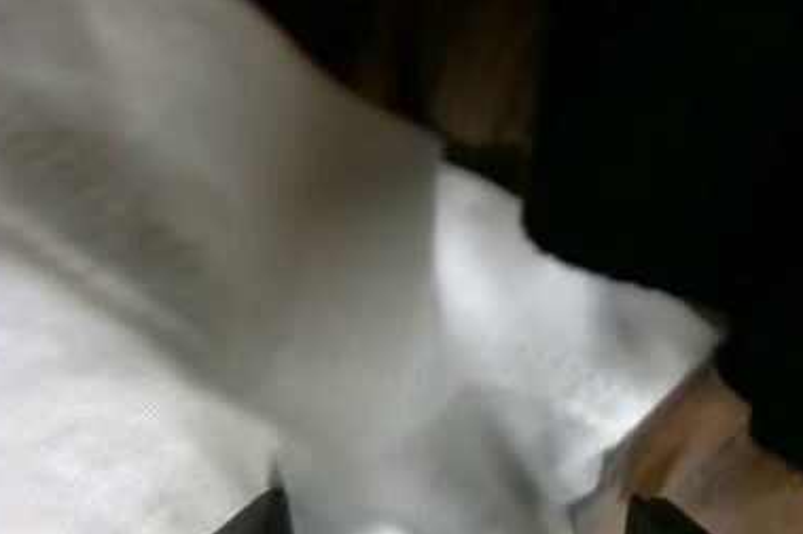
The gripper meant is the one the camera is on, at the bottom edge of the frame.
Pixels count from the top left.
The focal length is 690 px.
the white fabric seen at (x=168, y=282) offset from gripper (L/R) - Left: 3.5 cm
